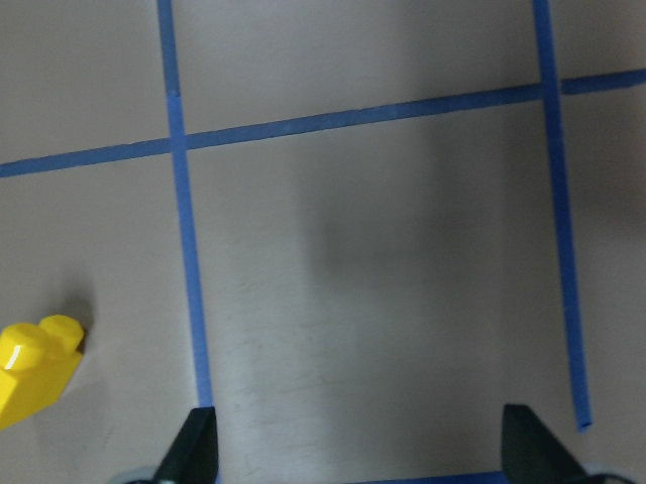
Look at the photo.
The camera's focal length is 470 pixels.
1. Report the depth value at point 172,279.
310 mm
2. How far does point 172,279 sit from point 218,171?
78 mm
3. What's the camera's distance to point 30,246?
317 mm
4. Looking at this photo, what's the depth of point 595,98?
289 mm
